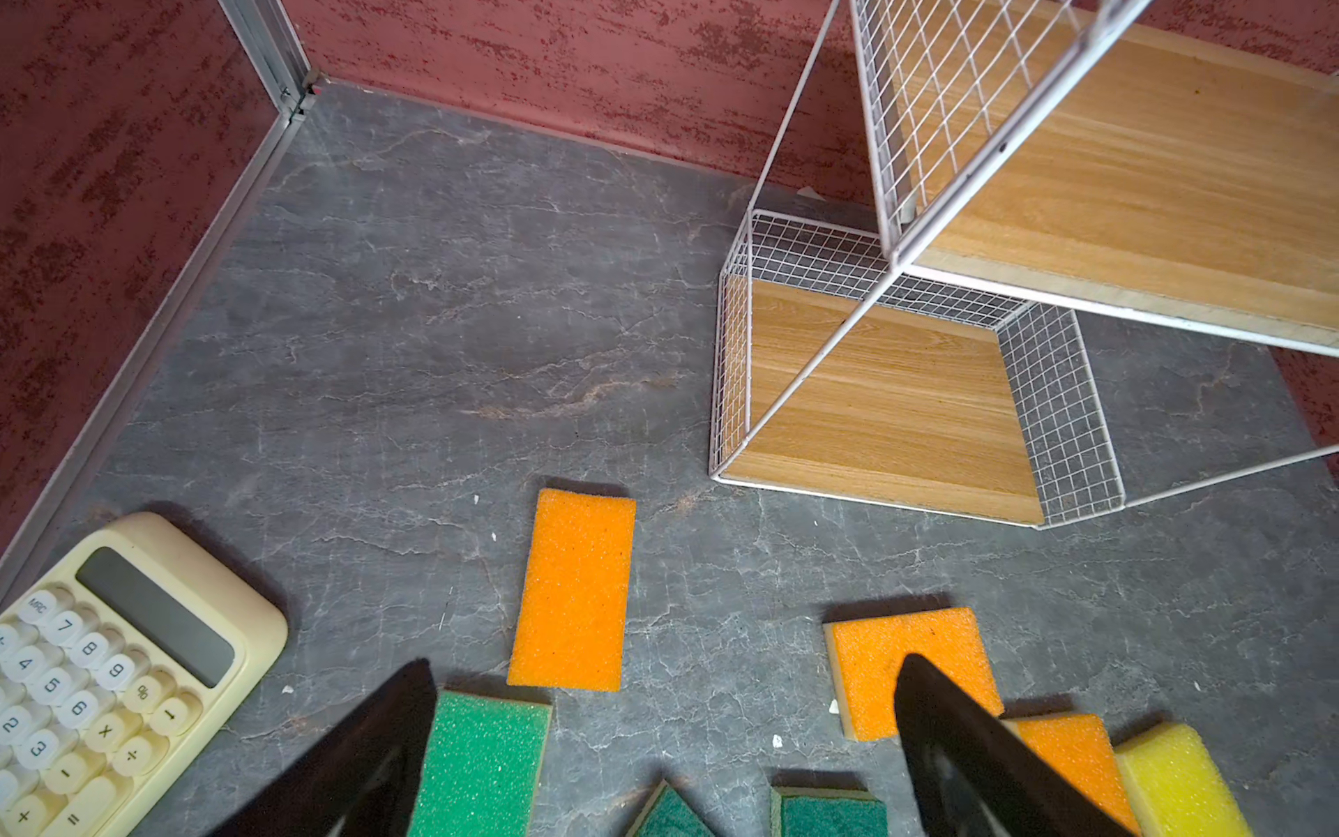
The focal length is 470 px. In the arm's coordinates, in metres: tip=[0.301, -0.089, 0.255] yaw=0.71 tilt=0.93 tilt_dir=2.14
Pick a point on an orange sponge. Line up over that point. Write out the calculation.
Orange sponge: pixel (574, 600)
Going straight down, the gripper lands at: (594, 668)
Gap right in the picture ≈ -0.016 m
Gap up in the picture ≈ 0.039 m
Picture right, in the arm's axes = (cos(yaw), sin(yaw)) = (cos(0.71), sin(0.71)) = (0.758, 0.652)
Picture up, in the arm's axes = (-sin(yaw), cos(yaw)) = (-0.652, 0.758)
Move = gap right × picture right + gap up × picture up = -0.016 × (0.758, 0.652) + 0.039 × (-0.652, 0.758) = (-0.038, 0.019) m
Target = tip + move = (0.301, -0.089) + (-0.038, 0.019) = (0.263, -0.070) m
Length of the move = √((-0.038)² + 0.019²) = 0.042 m
Lined up already (within 0.02 m)? 0.042 ≥ 0.02, so no
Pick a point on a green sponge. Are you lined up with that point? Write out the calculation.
Green sponge: pixel (485, 742)
Going straight down, the gripper lands at: (594, 668)
Gap right in the picture ≈ -0.060 m
Gap up in the picture ≈ -0.035 m
Picture right, in the arm's axes = (cos(yaw), sin(yaw)) = (cos(0.71), sin(0.71)) = (0.758, 0.652)
Picture up, in the arm's axes = (-sin(yaw), cos(yaw)) = (-0.652, 0.758)
Move = gap right × picture right + gap up × picture up = -0.060 × (0.758, 0.652) + (-0.035) × (-0.652, 0.758) = (-0.023, -0.066) m
Target = tip + move = (0.301, -0.089) + (-0.023, -0.066) = (0.278, -0.155) m
Length of the move = √((-0.023)² + (-0.066)²) = 0.070 m
Lined up (within 0.02 m)? 0.070 ≥ 0.02, so no
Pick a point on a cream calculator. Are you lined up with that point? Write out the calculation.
Cream calculator: pixel (141, 640)
Going straight down, the gripper lands at: (594, 668)
Gap right in the picture ≈ -0.249 m
Gap up in the picture ≈ 0.015 m
Picture right, in the arm's axes = (cos(yaw), sin(yaw)) = (cos(0.71), sin(0.71)) = (0.758, 0.652)
Picture up, in the arm's axes = (-sin(yaw), cos(yaw)) = (-0.652, 0.758)
Move = gap right × picture right + gap up × picture up = -0.249 × (0.758, 0.652) + 0.015 × (-0.652, 0.758) = (-0.199, -0.151) m
Target = tip + move = (0.301, -0.089) + (-0.199, -0.151) = (0.102, -0.240) m
Length of the move = √((-0.199)² + (-0.151)²) = 0.250 m
Lined up (within 0.02 m)? 0.250 ≥ 0.02, so no
